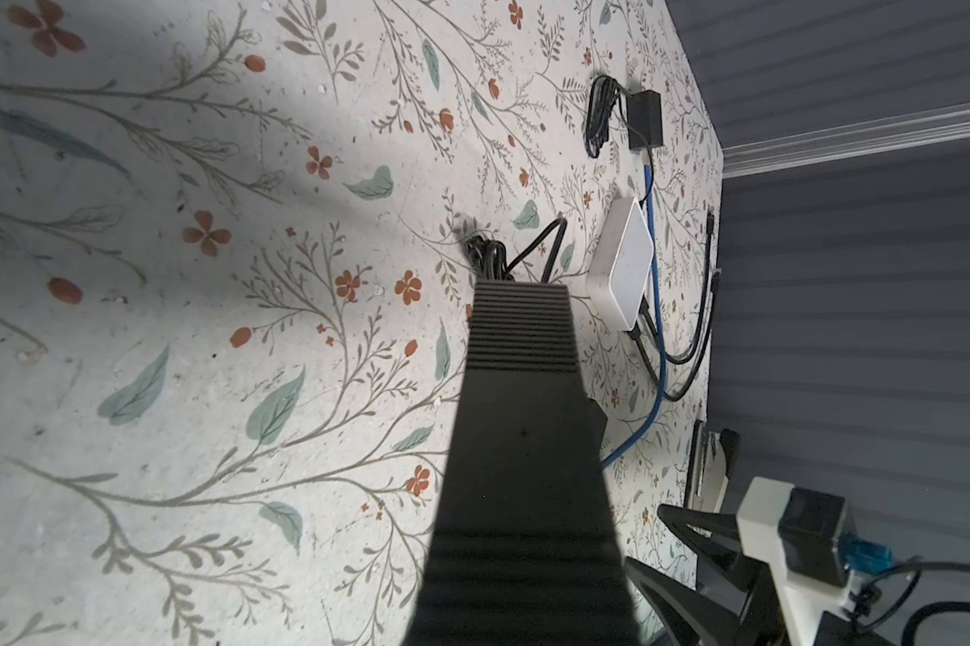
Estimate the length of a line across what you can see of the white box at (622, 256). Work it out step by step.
True size ≈ 11.3 cm
Edge pixels: (604, 322), (638, 204)
Apparent size = sqrt((638 - 604)^2 + (322 - 204)^2) = 123 px
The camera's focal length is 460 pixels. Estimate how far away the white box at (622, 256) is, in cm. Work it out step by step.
Distance = focal length * true size / apparent size = 460 * 11.3 / 123 = 42.3 cm
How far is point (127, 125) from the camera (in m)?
0.144
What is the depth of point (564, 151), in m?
0.367
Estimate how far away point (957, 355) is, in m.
0.658
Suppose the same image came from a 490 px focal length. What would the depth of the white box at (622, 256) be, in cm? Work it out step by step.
Distance = focal length * true size / apparent size = 490 * 11.3 / 123 = 45.0 cm
